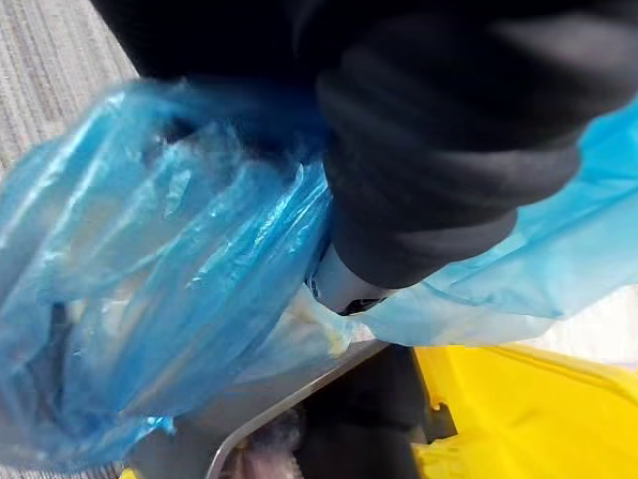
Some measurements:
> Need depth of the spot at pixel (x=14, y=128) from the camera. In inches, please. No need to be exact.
21
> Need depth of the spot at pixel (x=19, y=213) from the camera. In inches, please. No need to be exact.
4
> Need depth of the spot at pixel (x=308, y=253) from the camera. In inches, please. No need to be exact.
3
